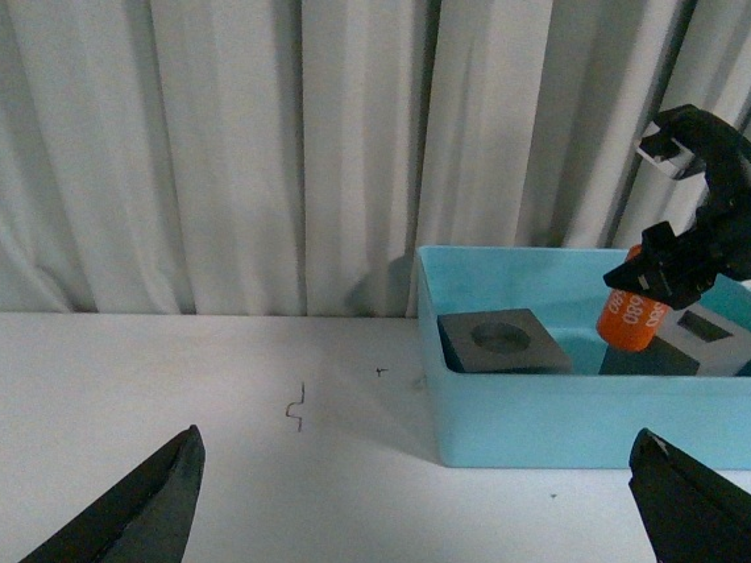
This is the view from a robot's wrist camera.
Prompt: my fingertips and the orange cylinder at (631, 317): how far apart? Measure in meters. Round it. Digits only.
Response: 0.39

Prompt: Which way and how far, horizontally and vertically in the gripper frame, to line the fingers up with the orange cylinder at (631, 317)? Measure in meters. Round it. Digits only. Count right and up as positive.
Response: [0.21, -0.14]

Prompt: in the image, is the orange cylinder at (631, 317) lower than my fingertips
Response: no

